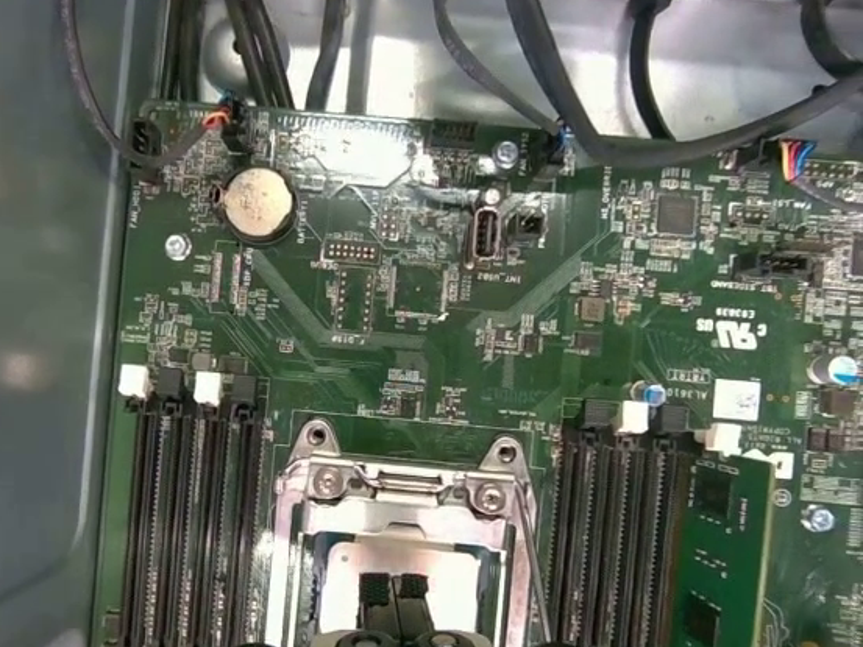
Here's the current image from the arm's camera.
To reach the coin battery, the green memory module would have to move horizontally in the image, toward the left.
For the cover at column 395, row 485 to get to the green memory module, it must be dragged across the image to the right.
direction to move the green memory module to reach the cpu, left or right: left
